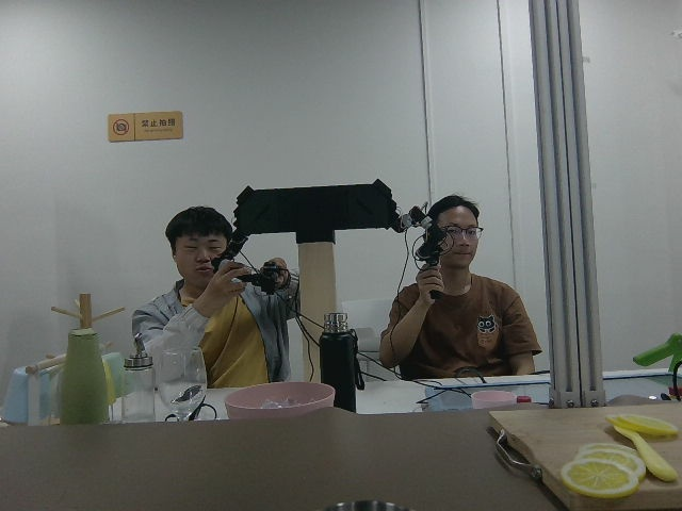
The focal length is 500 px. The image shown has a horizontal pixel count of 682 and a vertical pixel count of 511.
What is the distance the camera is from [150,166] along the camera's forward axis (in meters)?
2.69

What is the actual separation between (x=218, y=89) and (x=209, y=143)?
0.30 m

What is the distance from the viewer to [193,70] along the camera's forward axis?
2712 millimetres

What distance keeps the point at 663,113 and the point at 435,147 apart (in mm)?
1212

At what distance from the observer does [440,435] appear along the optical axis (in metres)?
0.60

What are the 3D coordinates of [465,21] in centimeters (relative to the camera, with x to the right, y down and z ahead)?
(66.7, -128.0, 267.6)

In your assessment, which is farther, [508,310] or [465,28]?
[465,28]

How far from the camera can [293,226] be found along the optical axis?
133.6cm

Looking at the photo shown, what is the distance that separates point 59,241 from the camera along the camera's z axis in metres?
2.68

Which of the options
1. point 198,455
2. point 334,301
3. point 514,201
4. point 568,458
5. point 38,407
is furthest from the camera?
point 514,201

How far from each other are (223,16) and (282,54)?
399mm

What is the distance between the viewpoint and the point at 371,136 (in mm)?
2670

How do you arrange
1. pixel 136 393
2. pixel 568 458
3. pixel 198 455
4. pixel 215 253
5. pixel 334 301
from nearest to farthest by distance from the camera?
pixel 568 458 → pixel 198 455 → pixel 136 393 → pixel 334 301 → pixel 215 253

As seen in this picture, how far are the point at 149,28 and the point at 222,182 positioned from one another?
95.9 centimetres

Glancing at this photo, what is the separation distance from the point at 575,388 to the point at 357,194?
787 millimetres

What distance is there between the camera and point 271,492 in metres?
0.47

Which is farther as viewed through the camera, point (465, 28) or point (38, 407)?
point (465, 28)

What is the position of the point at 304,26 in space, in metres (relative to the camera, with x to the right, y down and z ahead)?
(-0.205, -1.273, 2.711)

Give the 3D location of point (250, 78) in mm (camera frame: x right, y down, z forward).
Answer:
(-494, -983, 2702)

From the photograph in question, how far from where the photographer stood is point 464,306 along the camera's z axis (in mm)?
1701

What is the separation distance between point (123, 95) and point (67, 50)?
413 millimetres

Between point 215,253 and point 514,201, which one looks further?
point 514,201

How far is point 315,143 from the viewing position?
105.39 inches
